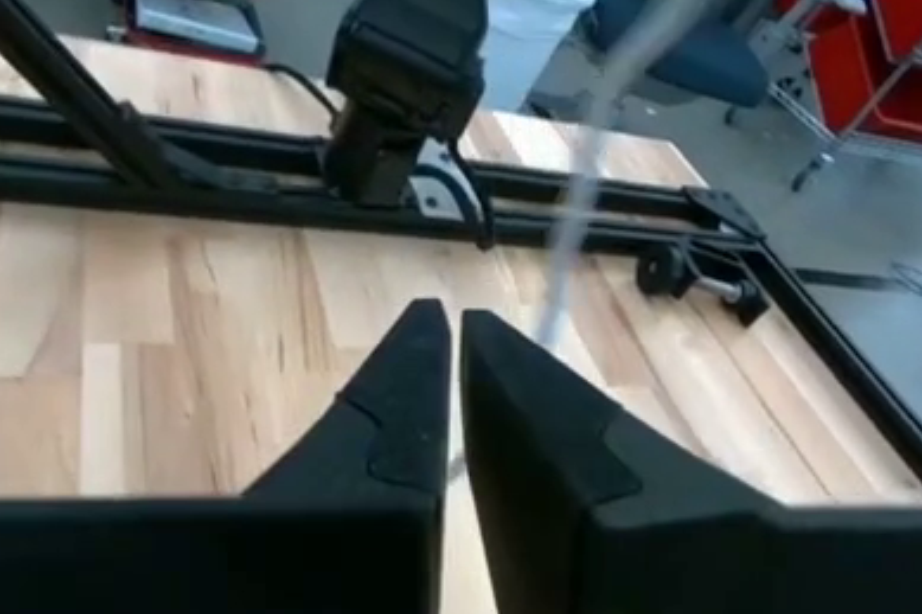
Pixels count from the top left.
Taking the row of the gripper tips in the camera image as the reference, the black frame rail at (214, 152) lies above it.
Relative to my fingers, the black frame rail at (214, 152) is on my left.
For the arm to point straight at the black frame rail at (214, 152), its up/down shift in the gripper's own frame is 8.5 cm down.
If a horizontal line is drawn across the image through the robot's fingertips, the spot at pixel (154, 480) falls below it.
